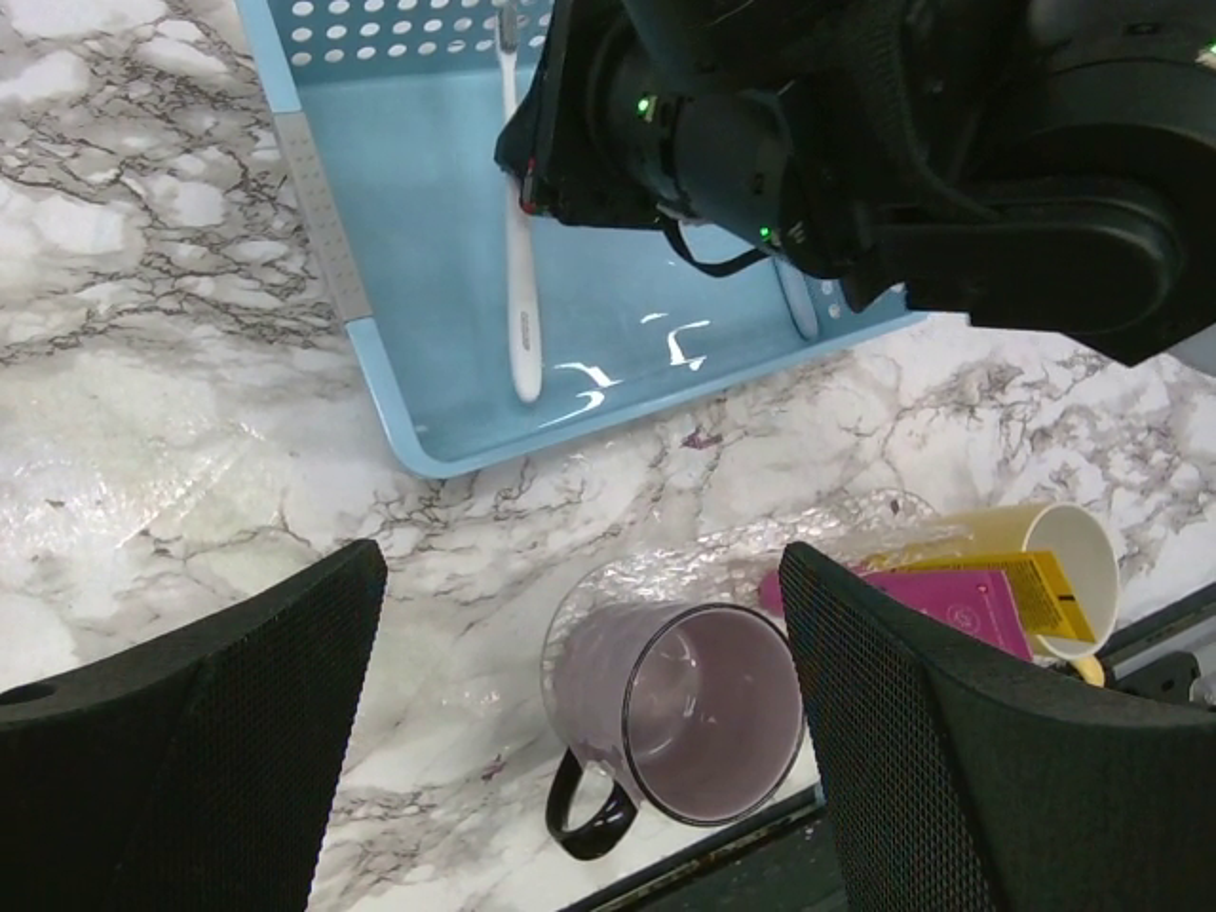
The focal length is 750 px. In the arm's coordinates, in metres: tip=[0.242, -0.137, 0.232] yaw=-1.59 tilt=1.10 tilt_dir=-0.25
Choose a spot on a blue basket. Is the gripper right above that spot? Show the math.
Blue basket: at (382, 86)
Spot straight below the gripper: (402, 582)
Gap right in the image ≈ -0.025 m
Gap up in the image ≈ 0.243 m
Image right, in the arm's axes = (cos(yaw), sin(yaw)) = (cos(-1.59), sin(-1.59)) = (-0.019, -1.000)
Image up, in the arm's axes = (-sin(yaw), cos(yaw)) = (1.000, -0.019)
Move = gap right × image right + gap up × image up = -0.025 × (-0.019, -1.000) + 0.243 × (1.000, -0.019) = (0.243, 0.020) m
Target = tip + move = (0.242, -0.137) + (0.243, 0.020) = (0.485, -0.117) m
Length of the move = √(0.243² + 0.020²) = 0.244 m
Lined up (within 0.02 m)? 0.244 ≥ 0.02, so no
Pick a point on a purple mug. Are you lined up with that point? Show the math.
Purple mug: at (677, 698)
Spot straight below the gripper: (402, 582)
Gap right in the image ≈ 0.138 m
Gap up in the image ≈ -0.057 m
Image right, in the arm's axes = (cos(yaw), sin(yaw)) = (cos(-1.59), sin(-1.59)) = (-0.019, -1.000)
Image up, in the arm's axes = (-sin(yaw), cos(yaw)) = (1.000, -0.019)
Move = gap right × image right + gap up × image up = 0.138 × (-0.019, -1.000) + (-0.057) × (1.000, -0.019) = (-0.060, -0.137) m
Target = tip + move = (0.242, -0.137) + (-0.060, -0.137) = (0.182, -0.274) m
Length of the move = √((-0.060)² + (-0.137)²) = 0.150 m
Lined up (within 0.02 m)? 0.150 ≥ 0.02, so no
